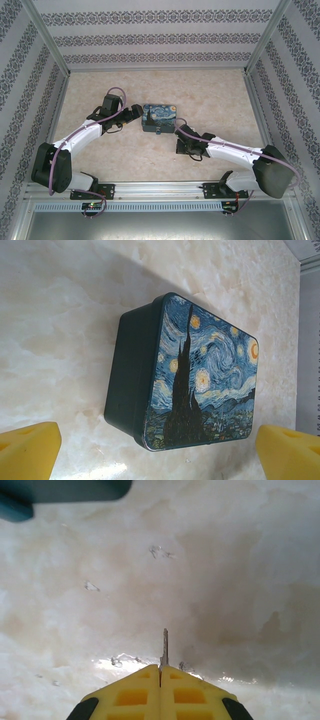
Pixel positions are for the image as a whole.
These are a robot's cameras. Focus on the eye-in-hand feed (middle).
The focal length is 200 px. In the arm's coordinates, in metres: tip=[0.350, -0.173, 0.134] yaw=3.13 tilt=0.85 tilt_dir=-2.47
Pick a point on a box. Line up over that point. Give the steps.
Box: at (200, 375)
Spot straight below the gripper: (73, 401)
Error right in the image ≈ 0.089 m
Error up in the image ≈ 0.025 m
Image right, in the arm's axes = (cos(yaw), sin(yaw)) = (cos(3.13), sin(3.13)) = (-1.000, 0.012)
Image up, in the arm's axes = (-sin(yaw), cos(yaw)) = (-0.012, -1.000)
Move = error right * image right + error up * image up = 0.089 * (-1.000, 0.012) + 0.025 * (-0.012, -1.000) = (-0.089, -0.024) m
Goal = tip + move = (0.350, -0.173) + (-0.089, -0.024) = (0.261, -0.197) m
Distance to move = sqrt((-0.089)^2 + (-0.024)^2) = 0.092 m
Lined up already (within 0.02 m)? 0.092 >= 0.02, so no
